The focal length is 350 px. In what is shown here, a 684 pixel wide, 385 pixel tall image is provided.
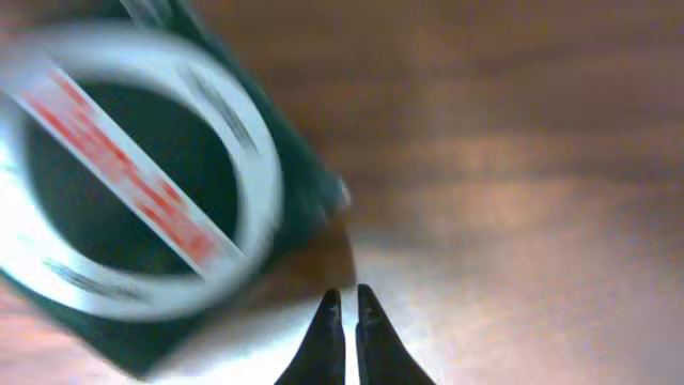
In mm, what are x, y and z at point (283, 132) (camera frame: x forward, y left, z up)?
(95, 15, 16)

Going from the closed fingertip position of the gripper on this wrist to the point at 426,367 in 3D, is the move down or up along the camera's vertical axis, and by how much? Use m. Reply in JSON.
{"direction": "down", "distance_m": 0.022}

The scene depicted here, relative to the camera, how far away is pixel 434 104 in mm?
103

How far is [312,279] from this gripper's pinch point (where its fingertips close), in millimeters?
13

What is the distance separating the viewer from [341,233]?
10.2 cm

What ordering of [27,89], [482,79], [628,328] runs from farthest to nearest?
[628,328]
[482,79]
[27,89]

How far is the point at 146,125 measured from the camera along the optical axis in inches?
3.46

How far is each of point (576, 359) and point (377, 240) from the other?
0.089m

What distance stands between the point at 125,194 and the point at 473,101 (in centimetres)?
10.1

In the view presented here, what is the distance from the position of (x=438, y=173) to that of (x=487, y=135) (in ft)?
0.066

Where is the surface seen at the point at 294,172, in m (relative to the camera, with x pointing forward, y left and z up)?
(0.097, 0.012, 0.005)

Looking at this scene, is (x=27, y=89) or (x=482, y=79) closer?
(x=27, y=89)

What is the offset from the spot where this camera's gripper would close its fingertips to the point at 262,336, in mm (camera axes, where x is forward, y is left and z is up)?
(5, 22, -7)

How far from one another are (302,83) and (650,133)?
0.394 ft

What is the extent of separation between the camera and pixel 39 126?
0.272 feet

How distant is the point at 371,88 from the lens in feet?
0.325

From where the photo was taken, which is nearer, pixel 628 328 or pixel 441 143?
pixel 441 143

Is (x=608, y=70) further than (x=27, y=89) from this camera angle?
Yes

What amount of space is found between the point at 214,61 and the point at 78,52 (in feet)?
0.104

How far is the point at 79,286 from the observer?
0.088m

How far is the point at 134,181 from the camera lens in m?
0.088

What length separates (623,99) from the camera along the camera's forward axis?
115mm

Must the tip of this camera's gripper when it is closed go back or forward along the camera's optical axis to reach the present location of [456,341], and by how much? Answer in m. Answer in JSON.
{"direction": "forward", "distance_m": 0.018}

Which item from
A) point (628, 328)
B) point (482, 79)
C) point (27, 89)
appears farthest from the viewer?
point (628, 328)

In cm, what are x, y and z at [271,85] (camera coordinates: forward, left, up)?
(9.4, 1.8, 2.9)

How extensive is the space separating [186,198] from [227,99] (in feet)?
0.092

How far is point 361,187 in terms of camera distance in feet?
0.332
